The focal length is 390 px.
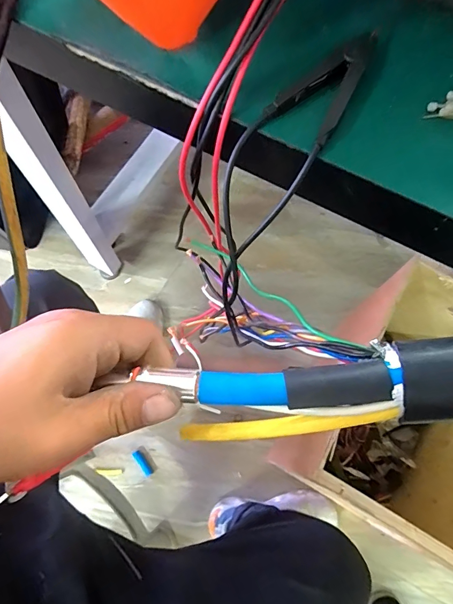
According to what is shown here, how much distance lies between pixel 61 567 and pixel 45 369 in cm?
29.6

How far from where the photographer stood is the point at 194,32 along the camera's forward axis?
22.1 cm

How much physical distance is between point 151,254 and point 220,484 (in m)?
0.615

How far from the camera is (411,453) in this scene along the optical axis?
0.841 metres

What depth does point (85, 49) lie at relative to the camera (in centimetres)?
22.5

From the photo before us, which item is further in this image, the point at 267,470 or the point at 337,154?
the point at 267,470

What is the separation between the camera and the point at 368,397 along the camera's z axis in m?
0.184

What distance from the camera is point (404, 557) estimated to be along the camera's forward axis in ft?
2.872

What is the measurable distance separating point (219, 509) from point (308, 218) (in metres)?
0.805

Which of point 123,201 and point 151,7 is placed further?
point 123,201

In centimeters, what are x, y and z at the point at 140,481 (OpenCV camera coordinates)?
(-19.9, 41.7, 91.6)

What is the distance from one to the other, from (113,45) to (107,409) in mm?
203

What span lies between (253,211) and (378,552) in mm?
935

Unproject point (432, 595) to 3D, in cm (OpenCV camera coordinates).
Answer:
(45.1, 64.1, 86.2)

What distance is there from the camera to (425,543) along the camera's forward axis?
0.471 m

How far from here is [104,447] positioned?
96.6 cm

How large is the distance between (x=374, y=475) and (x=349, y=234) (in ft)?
2.094

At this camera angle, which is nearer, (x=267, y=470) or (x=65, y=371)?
(x=65, y=371)

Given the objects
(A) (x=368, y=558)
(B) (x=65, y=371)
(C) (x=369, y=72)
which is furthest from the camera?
(A) (x=368, y=558)

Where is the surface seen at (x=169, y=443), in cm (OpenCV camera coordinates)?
(-13.8, 34.1, 95.3)

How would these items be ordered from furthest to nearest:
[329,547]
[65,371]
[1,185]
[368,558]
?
1. [368,558]
2. [329,547]
3. [1,185]
4. [65,371]

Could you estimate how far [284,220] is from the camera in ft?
3.794

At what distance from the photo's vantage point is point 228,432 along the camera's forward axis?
219 millimetres
